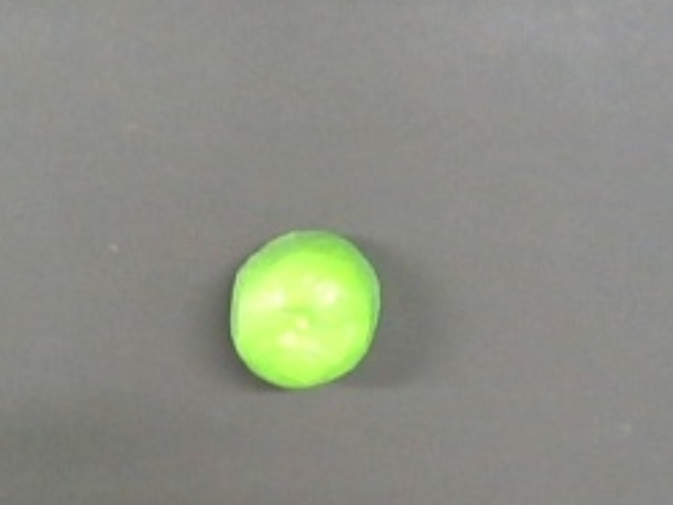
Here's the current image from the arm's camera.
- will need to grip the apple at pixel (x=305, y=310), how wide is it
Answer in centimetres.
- Around 7.2 cm, I'd say.
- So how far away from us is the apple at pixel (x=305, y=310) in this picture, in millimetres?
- Its depth is about 488 mm.
